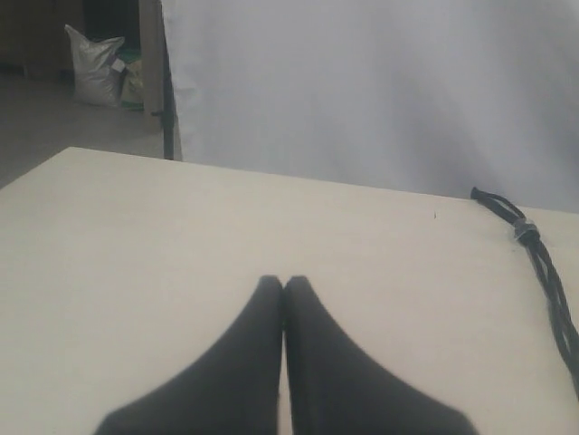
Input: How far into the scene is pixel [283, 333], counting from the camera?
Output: 0.089 m
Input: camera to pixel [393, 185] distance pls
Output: 1.039 m
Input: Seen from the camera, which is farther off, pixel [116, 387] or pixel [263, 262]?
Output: pixel [263, 262]
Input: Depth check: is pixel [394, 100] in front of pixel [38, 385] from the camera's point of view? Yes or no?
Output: no
